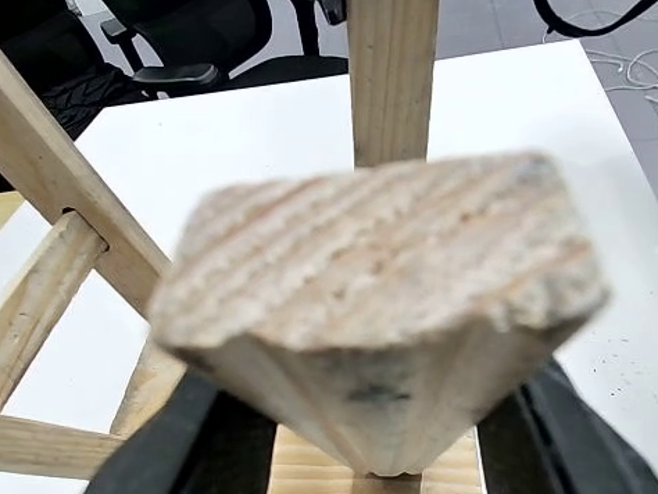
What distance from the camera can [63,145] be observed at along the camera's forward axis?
0.178 metres

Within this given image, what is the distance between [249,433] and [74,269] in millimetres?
138

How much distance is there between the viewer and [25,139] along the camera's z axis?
6.78 inches

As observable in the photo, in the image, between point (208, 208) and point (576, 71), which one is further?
point (576, 71)

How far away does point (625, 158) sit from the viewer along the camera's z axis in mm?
381

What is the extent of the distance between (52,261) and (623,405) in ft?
0.978

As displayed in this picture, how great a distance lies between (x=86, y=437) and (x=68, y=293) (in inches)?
2.41

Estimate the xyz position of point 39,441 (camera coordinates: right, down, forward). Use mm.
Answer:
(-107, 72, 157)

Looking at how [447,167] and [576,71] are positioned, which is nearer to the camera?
[447,167]

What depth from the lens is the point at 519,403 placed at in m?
0.063

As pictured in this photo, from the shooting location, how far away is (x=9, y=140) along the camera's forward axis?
17.3 cm

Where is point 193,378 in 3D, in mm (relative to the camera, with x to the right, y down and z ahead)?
(-22, 22, 70)

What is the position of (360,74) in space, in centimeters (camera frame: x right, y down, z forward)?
(0.8, -4.0, 10.5)

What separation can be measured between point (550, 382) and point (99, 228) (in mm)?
185

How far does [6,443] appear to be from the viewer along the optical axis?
0.146 m

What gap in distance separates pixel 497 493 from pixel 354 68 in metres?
0.096

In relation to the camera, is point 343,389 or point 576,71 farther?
point 576,71

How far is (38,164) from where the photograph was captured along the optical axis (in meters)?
0.178

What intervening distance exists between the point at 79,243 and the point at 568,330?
0.614 ft

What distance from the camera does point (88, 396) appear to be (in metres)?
0.313

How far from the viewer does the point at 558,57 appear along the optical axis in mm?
530
